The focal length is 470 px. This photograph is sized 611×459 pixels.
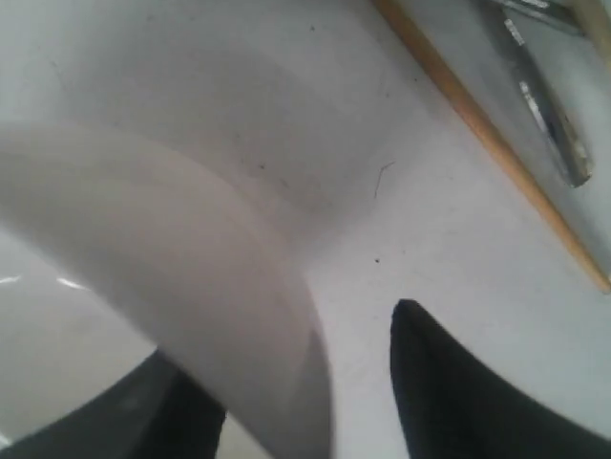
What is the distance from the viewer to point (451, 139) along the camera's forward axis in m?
0.164

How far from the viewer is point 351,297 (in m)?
0.167

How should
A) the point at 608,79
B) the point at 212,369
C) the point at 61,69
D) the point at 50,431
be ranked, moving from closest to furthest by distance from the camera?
the point at 50,431 < the point at 212,369 < the point at 61,69 < the point at 608,79

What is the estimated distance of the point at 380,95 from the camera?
6.24 inches

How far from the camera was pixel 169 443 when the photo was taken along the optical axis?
7.2cm

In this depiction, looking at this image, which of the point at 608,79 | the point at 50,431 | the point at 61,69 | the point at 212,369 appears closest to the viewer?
the point at 50,431

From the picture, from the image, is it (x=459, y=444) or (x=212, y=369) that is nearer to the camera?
(x=459, y=444)

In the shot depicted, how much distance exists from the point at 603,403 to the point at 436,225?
10.1cm

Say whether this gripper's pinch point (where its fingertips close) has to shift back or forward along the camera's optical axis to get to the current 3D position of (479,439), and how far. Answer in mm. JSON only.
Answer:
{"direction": "back", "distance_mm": 55}

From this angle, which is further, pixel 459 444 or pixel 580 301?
pixel 580 301

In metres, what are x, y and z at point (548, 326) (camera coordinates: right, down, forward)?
(0.092, 0.044, 0.179)

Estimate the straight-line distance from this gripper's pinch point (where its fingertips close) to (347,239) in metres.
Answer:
0.051

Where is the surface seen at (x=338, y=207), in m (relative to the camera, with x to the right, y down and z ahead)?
(0.012, 0.000, 0.162)

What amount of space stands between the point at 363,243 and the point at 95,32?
0.109 m

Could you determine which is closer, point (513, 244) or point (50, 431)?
point (50, 431)

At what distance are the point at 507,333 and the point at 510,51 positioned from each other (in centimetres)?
10.1

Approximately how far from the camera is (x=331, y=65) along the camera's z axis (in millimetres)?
155

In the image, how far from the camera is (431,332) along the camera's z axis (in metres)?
0.098

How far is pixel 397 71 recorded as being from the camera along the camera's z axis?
6.24 inches

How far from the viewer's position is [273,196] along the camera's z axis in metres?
0.159

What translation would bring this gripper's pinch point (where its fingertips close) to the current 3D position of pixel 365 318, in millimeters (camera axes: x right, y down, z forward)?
(20, 8, 49)

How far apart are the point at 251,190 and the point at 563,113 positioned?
0.366ft

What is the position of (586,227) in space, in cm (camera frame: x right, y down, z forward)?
(10.3, 0.7, 17.3)

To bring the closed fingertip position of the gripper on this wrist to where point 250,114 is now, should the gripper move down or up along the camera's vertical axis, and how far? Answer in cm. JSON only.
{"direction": "up", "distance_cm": 6.3}

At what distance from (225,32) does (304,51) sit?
0.025 metres

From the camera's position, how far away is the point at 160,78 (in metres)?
0.149

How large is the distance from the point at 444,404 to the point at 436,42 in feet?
0.388
